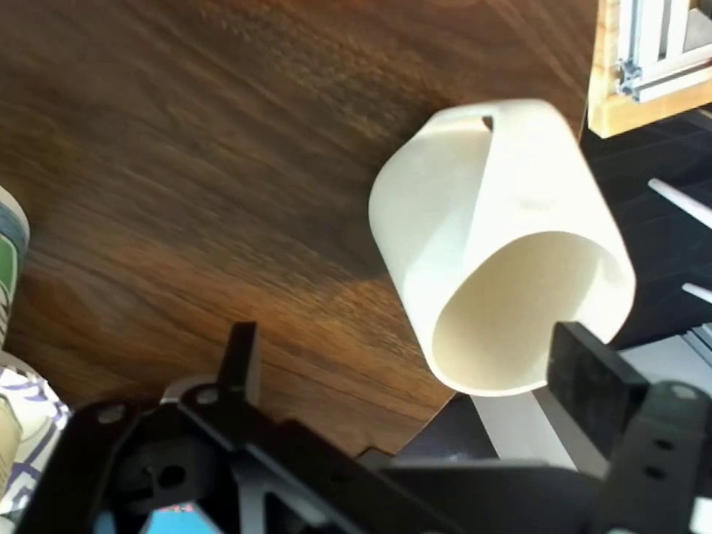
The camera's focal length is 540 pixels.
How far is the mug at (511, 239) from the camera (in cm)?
18.6
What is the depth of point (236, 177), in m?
0.26
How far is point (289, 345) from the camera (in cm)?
33.3
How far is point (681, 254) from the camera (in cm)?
172.0
